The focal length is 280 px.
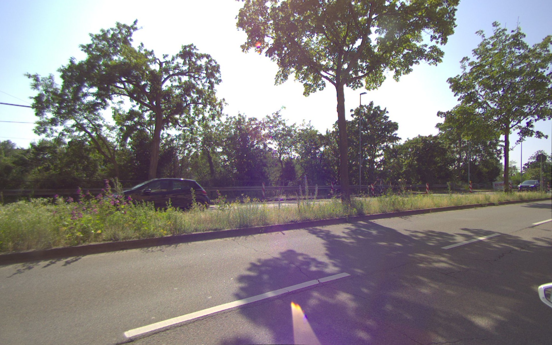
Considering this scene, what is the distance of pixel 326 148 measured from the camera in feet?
101

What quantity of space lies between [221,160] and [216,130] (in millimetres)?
2496

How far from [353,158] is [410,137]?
15.8 metres

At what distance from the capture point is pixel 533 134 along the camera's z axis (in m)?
19.2

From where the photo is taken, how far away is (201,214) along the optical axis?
8.30 metres

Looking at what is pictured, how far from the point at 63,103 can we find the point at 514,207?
24.9m

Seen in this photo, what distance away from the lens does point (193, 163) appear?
25701 mm

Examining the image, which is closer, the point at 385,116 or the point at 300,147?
the point at 300,147

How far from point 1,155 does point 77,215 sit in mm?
21647

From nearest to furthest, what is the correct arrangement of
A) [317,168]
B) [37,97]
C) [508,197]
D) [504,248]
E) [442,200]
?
[504,248] < [442,200] < [37,97] < [508,197] < [317,168]

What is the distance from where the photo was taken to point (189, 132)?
23.2m

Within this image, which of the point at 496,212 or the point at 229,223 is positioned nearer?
the point at 229,223

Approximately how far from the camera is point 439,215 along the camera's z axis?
420 inches

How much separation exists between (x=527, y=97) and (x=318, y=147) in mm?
16401

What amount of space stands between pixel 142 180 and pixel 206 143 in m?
5.41

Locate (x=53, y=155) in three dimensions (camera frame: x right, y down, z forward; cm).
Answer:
(-1692, -141, 2131)

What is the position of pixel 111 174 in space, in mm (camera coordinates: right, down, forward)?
(-11641, -17, 19736)

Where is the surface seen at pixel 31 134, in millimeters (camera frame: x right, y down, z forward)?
(-15398, -2416, 17670)

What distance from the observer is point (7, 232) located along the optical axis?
4.97m

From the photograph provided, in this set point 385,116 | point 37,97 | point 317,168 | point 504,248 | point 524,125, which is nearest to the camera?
point 504,248

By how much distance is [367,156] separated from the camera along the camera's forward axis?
37.8m

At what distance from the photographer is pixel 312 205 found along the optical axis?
35.5 ft

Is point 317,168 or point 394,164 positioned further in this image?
point 394,164
